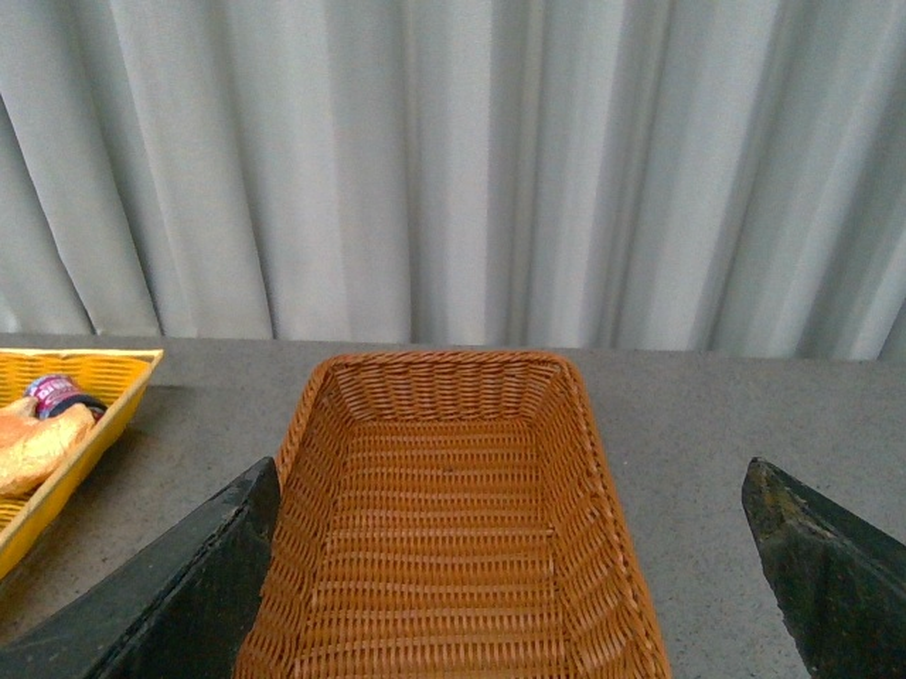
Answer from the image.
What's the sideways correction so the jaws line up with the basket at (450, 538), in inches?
Left: 0.4 in
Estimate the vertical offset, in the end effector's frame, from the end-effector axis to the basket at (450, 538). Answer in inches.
Down: 10.5 in
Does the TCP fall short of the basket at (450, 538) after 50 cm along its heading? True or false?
False
